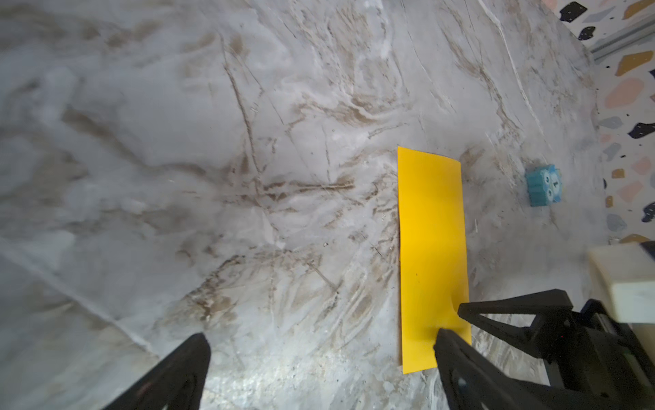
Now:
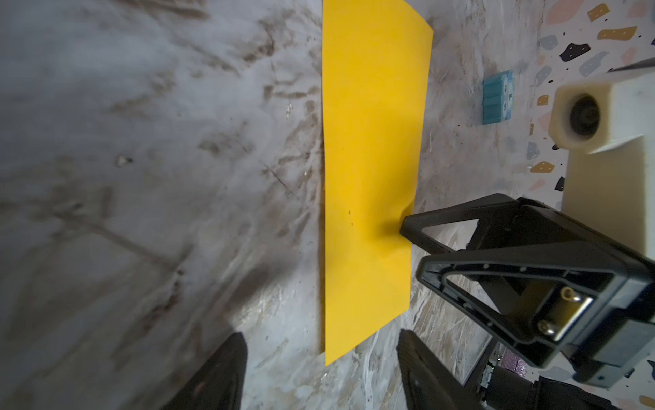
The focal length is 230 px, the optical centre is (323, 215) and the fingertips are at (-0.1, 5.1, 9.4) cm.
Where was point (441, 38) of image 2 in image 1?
[477, 158]
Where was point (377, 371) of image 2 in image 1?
[441, 399]
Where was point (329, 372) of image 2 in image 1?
[404, 380]
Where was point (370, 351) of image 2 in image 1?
[434, 379]
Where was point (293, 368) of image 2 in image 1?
[382, 365]
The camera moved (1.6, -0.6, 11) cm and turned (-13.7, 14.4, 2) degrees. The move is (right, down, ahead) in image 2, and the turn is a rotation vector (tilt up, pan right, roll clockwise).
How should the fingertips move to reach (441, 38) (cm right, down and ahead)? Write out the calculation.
Match in image 1: (477, 158)
Lens distortion: small, but non-square pixels can throw off triangulation
Depth by eye ≈ 19.2 cm
Right of the camera ≈ 9.9 cm
Down from the camera ≈ -13.8 cm
Offset = (right, down, depth) - fingertips = (9.9, -13.8, 19.2) - (-0.1, 5.1, 9.4) = (10.0, -18.9, 9.8) cm
Would the fingertips close on that exact spot? no
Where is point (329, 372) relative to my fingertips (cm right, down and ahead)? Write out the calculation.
Match in image 1: (404, 380)
Lens distortion: small
Without the rotation = (404, 380) rotated by (13.7, -14.4, -2) degrees = (341, 300)
Disparity in y = 300 - 372 = -72 px
Pixels from centre = 300 - 215 = 85 px
Depth = (focal length · move down - pixels from centre · move ahead) / disparity = (230 · (-0.6) - 85 · 11) / (-72) = (-138 - 935) / (-72) = -1073 / (-72) = 14.9 cm
Right of the camera ≈ 0.4 cm
Down from the camera ≈ 9.5 cm
Offset = (right, down, depth) - fingertips = (0.4, 9.5, 14.9) - (-0.1, 5.1, 9.4) = (0.5, 4.4, 5.5) cm
Would the fingertips close on that exact spot? no
